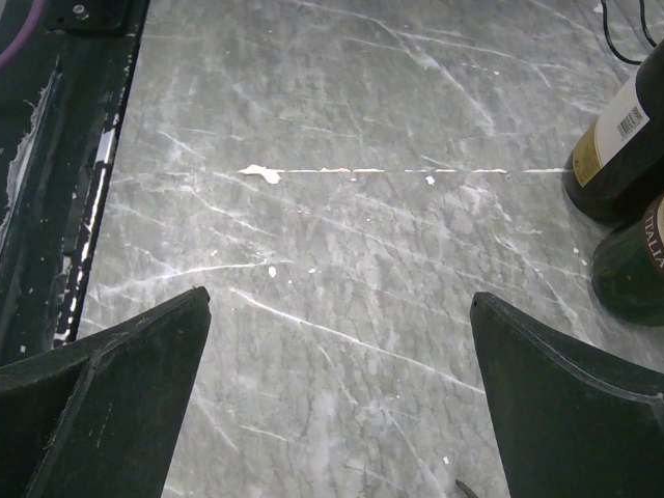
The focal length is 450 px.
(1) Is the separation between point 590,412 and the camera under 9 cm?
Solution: Yep
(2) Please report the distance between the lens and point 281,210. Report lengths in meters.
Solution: 0.349 m
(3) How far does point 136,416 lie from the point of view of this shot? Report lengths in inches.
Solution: 4.1 in
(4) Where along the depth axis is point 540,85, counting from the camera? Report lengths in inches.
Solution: 15.2 in
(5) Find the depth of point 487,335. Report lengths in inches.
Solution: 5.1 in
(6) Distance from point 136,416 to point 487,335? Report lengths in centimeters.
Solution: 9.4 cm
